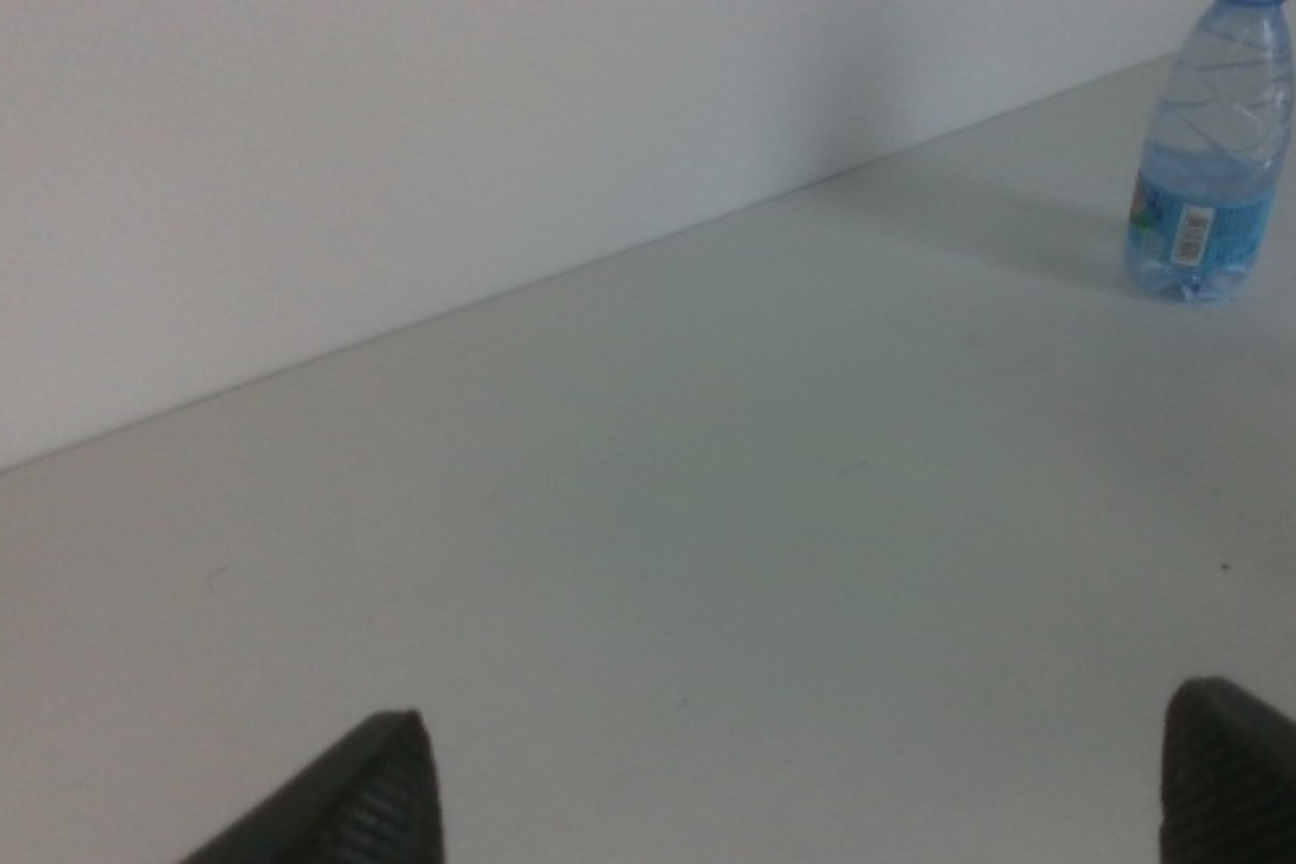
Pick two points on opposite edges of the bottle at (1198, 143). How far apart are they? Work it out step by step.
Physical span ≈ 6.0 cm
Opposite edges: (1149, 132), (1280, 162)
Apparent span = sqrt((1280 - 1149)^2 + (162 - 132)^2) = 134 px
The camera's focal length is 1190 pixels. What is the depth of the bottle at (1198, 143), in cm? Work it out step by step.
Depth = focal length * physical span / apparent span = 1190 * 6.0 / 134 = 53.3 cm
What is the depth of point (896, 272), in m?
0.622
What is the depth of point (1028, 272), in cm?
61.6
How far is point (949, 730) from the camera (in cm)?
42.6
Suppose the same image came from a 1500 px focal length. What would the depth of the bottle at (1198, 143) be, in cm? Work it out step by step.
Depth = focal length * physical span / apparent span = 1500 * 6.0 / 134 = 67.2 cm
